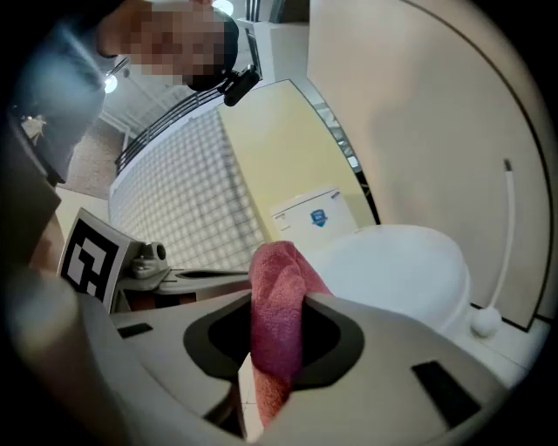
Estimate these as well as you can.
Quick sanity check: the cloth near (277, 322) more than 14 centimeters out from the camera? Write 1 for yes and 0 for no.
0

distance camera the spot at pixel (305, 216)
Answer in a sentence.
I'd estimate 53.3 centimeters.

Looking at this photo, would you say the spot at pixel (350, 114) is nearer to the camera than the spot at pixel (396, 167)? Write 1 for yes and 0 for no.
0

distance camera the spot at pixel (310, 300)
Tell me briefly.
Around 8.1 centimeters.

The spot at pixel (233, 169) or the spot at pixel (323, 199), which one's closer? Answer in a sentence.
The spot at pixel (323, 199) is closer.

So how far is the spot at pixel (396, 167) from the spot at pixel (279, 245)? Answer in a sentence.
I get 75.9 centimeters.

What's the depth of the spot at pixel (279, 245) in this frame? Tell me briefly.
Close to 10.9 centimeters.

